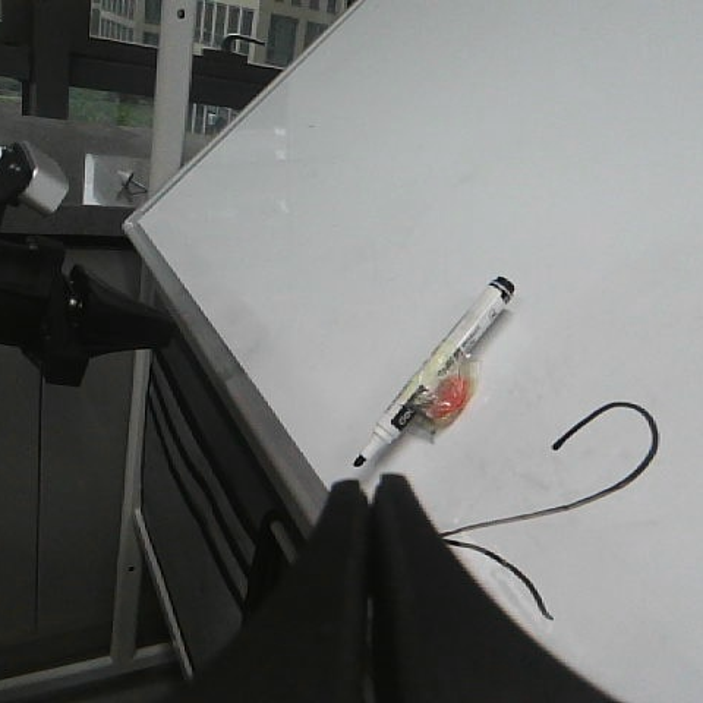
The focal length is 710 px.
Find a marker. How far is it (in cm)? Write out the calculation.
Position in the image: (492, 300)
Edge pixels: (355, 467), (509, 282)
Apparent size = sqrt((509 - 355)^2 + (467 - 282)^2) = 241 px
True size ≈ 13.9 cm
Depth = focal length * true size / apparent size = 710 * 13.9 / 241 = 41.0 cm
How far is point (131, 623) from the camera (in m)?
1.225
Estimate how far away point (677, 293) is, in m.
0.373
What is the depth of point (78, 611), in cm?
120.8
